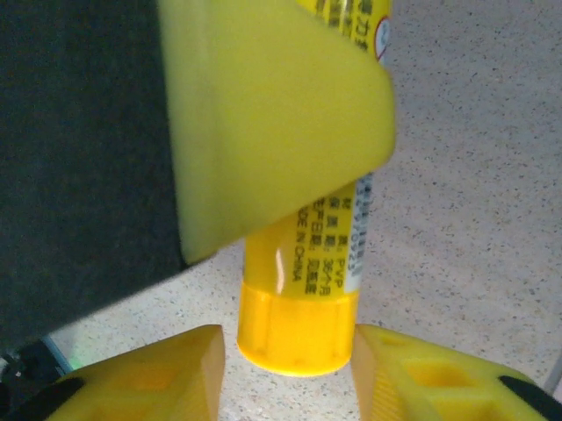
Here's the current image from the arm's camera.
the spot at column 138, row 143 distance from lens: 0.034m
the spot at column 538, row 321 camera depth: 0.268m
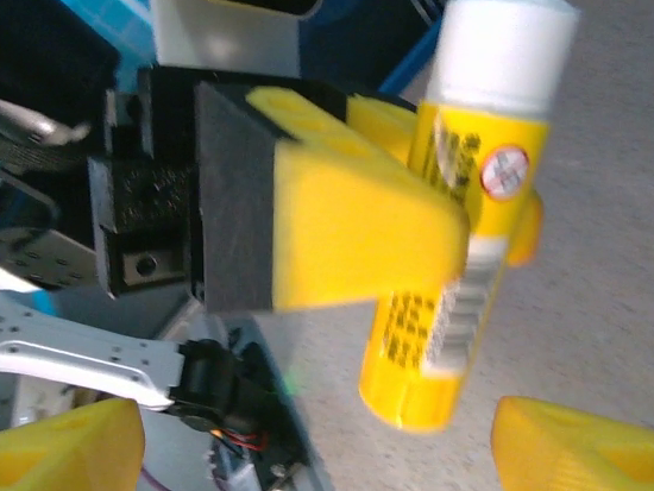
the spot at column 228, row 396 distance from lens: 0.499m
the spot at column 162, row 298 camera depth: 0.816m
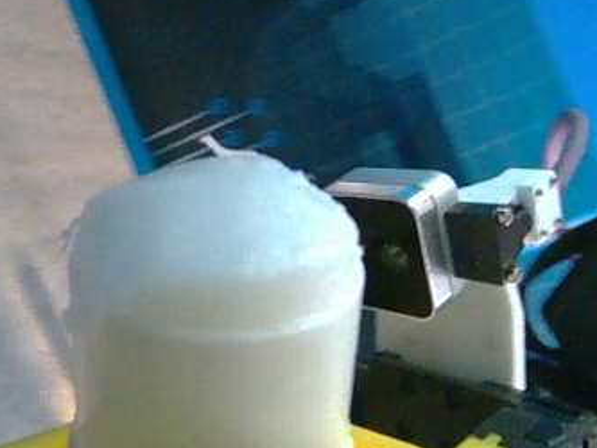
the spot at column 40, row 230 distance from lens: 0.503m
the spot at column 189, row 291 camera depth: 0.047m
